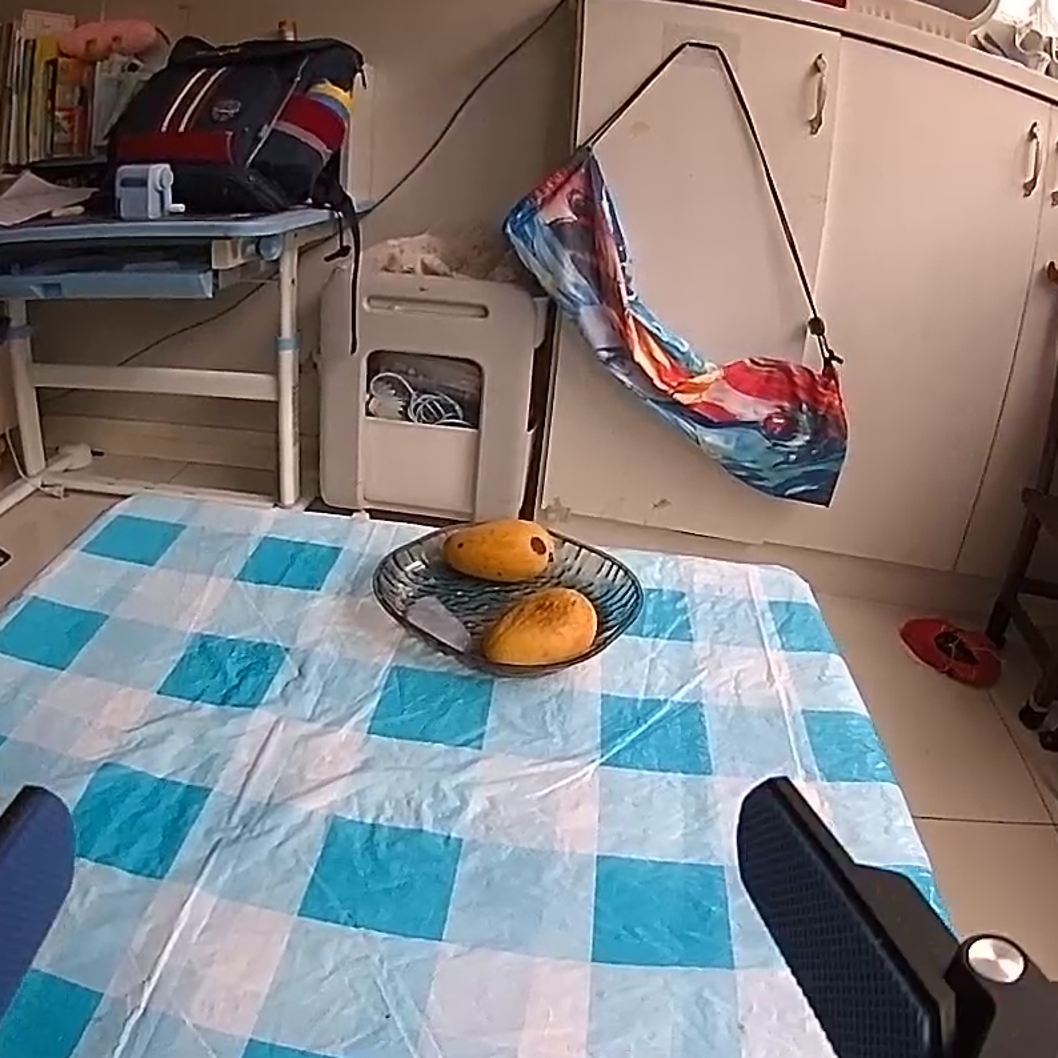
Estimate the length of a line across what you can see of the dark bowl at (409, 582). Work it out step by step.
Actual size ≈ 14.9 cm
Opposite edges: (378, 600), (639, 609)
Apparent size = √((639 - 378)² + (609 - 600)²) = 261 px
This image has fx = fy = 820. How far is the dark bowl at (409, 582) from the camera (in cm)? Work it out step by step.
Distance from the camera = focal length · actual size / apparent size = 820 · 14.9 / 261 = 46.8 cm
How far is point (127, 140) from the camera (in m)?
1.017
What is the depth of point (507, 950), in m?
0.273
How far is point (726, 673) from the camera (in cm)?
42.4
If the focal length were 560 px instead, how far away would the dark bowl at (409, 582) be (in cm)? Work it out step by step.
Distance from the camera = focal length · actual size / apparent size = 560 · 14.9 / 261 = 32.0 cm
